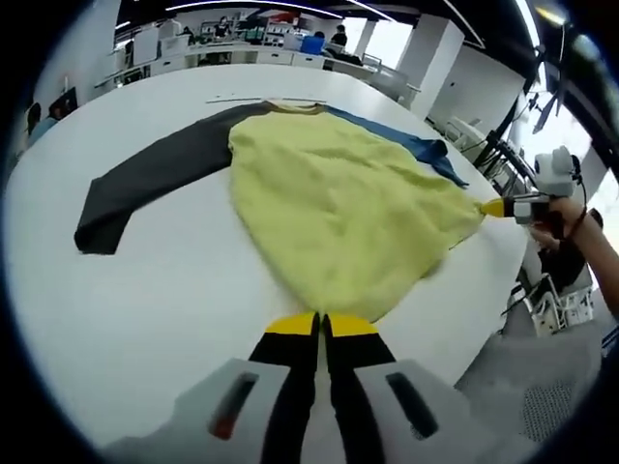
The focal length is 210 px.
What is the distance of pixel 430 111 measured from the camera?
387.6 cm

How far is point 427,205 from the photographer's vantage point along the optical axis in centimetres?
23.2

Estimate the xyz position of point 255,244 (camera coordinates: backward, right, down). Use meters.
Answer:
(-0.163, -0.052, 0.013)

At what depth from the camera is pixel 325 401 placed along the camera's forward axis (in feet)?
0.328

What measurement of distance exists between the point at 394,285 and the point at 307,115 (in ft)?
1.071

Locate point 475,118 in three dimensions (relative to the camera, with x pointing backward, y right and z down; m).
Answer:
(-2.987, 3.432, -2.404)

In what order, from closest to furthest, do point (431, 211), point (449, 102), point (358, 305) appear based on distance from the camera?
1. point (358, 305)
2. point (431, 211)
3. point (449, 102)

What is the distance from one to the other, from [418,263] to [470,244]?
150 millimetres

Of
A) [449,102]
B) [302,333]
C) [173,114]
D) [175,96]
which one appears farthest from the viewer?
[449,102]

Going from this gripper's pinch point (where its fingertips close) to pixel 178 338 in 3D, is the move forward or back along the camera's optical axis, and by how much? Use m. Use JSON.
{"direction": "back", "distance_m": 0.023}

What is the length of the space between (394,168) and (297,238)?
7.72 inches

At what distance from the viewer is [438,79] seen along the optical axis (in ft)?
9.208

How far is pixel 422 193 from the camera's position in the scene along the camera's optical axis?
24.5cm

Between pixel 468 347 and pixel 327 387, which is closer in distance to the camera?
pixel 327 387

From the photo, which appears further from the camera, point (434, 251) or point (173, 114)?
point (173, 114)

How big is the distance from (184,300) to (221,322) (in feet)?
0.112

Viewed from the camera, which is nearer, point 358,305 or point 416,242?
point 358,305

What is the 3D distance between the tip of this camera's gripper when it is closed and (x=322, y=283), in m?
0.020

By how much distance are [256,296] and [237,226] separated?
65 mm

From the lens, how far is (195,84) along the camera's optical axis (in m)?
0.409

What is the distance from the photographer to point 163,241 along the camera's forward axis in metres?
0.141

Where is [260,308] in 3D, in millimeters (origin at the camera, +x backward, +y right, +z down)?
(-134, -41, 58)

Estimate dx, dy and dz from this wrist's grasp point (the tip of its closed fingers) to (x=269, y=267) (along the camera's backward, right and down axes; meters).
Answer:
(-0.030, -0.036, -0.020)

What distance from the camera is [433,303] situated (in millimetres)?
169

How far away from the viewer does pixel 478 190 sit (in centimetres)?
38.7

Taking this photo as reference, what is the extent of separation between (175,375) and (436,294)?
23.8 centimetres

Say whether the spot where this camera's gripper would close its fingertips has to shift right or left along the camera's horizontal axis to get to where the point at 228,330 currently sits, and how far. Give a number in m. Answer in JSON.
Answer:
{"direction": "left", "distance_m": 0.059}
